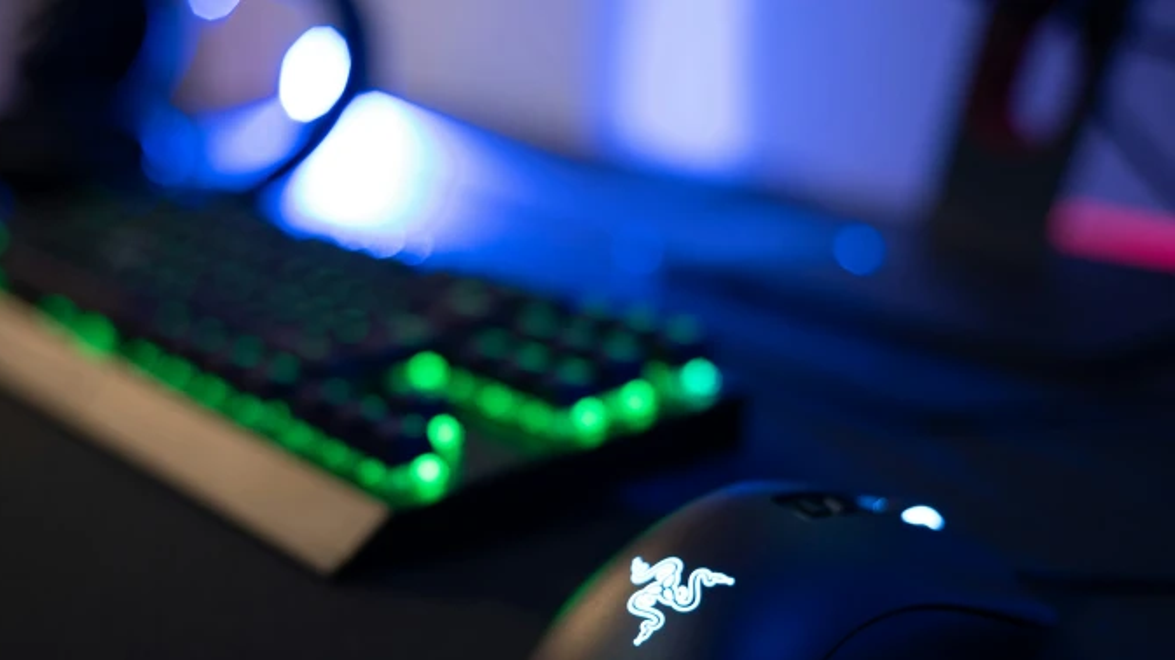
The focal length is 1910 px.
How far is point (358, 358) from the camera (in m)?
0.595
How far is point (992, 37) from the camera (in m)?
0.725
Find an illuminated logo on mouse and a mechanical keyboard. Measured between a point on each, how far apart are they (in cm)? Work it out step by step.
Illuminated logo on mouse: at (666, 591), depth ~ 44.1 cm
Mechanical keyboard: at (304, 364), depth ~ 59.3 cm
Difference in the image plane ~ 11.5 cm
Depth difference = 59.3 - 44.1 = 15.2 cm
Distance = sqrt(difference in the image plane**2 + depth difference**2) = sqrt(11.5**2 + 15.2**2) = 19.1 cm
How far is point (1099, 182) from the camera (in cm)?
84.5
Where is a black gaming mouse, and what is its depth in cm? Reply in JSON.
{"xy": [767, 641], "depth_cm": 42.6}
